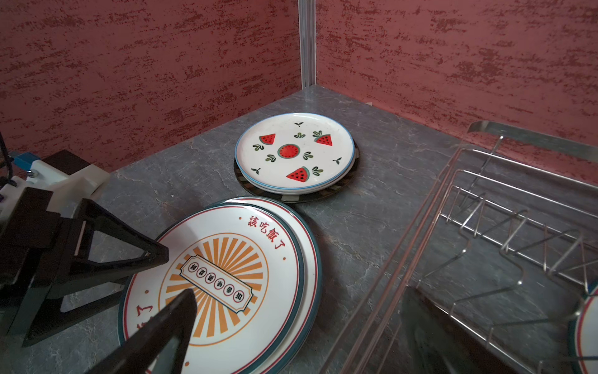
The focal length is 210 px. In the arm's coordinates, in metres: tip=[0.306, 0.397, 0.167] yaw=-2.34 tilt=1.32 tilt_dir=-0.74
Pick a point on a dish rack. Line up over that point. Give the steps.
Dish rack: pixel (495, 250)
Going straight down, the gripper lands at: (308, 372)
Error right in the image ≈ 0.236 m
Error up in the image ≈ 0.104 m
Image right, in the arm's axes = (cos(yaw), sin(yaw)) = (cos(-2.34), sin(-2.34)) = (-0.696, -0.718)
Image up, in the arm's axes = (-sin(yaw), cos(yaw)) = (0.718, -0.696)
Move = error right × image right + error up × image up = 0.236 × (-0.696, -0.718) + 0.104 × (0.718, -0.696) = (-0.090, -0.242) m
Target = tip + move = (0.306, 0.397) + (-0.090, -0.242) = (0.216, 0.155) m
Distance to move = √((-0.090)² + (-0.242)²) = 0.258 m
Lined up before moving (within 0.02 m)? 0.258 ≥ 0.02, so no
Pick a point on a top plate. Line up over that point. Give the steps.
Top plate: pixel (293, 152)
Going straight down, the gripper lands at: (308, 372)
Error right in the image ≈ -0.009 m
Error up in the image ≈ 0.278 m
Image right, in the arm's axes = (cos(yaw), sin(yaw)) = (cos(-2.34), sin(-2.34)) = (-0.696, -0.718)
Image up, in the arm's axes = (-sin(yaw), cos(yaw)) = (0.718, -0.696)
Move = error right × image right + error up × image up = -0.009 × (-0.696, -0.718) + 0.278 × (0.718, -0.696) = (0.206, -0.187) m
Target = tip + move = (0.306, 0.397) + (0.206, -0.187) = (0.512, 0.210) m
Distance to move = √(0.206² + (-0.187)²) = 0.278 m
Lined up before moving (within 0.02 m)? 0.278 ≥ 0.02, so no
